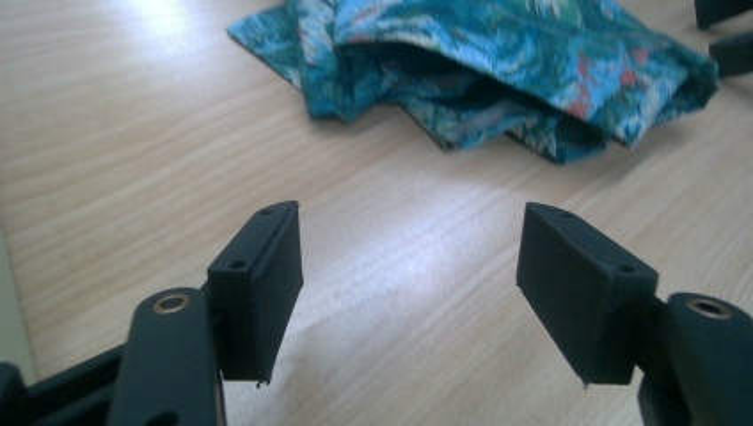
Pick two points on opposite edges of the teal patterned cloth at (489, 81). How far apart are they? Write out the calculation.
True size ≈ 20.2 cm
Opposite edges: (292, 81), (716, 81)
Apparent size = 716 − 292 = 424 px
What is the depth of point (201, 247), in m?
0.141
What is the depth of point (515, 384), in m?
0.121
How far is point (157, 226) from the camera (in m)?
0.145
